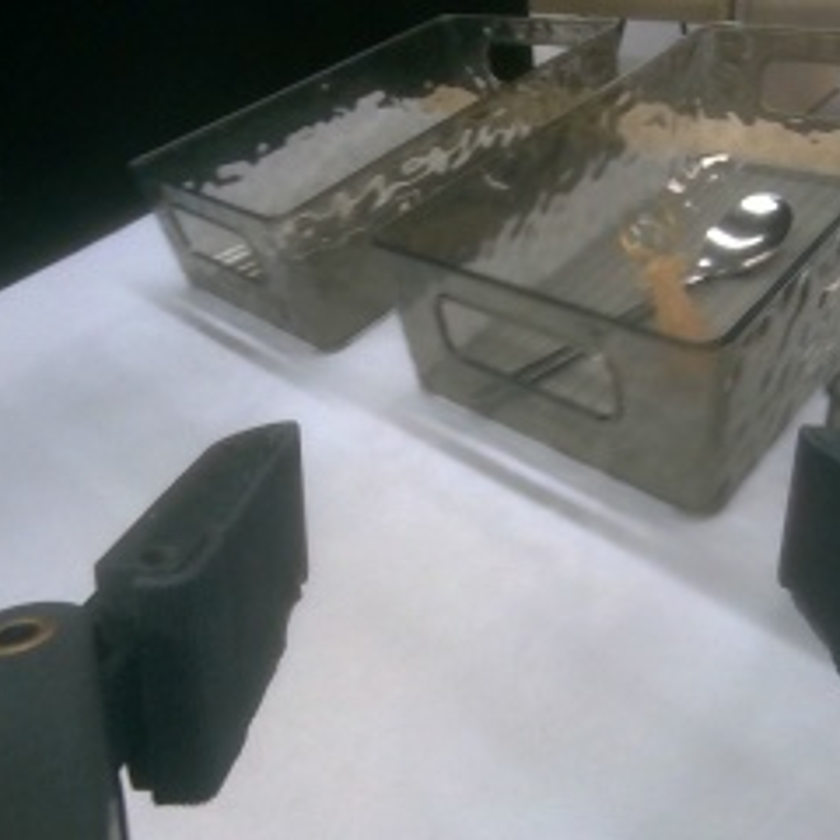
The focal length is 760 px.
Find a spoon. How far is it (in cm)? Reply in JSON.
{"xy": [740, 239], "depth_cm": 35.7}
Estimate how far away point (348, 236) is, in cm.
36.0
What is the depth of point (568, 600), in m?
0.250
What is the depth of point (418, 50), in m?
0.535
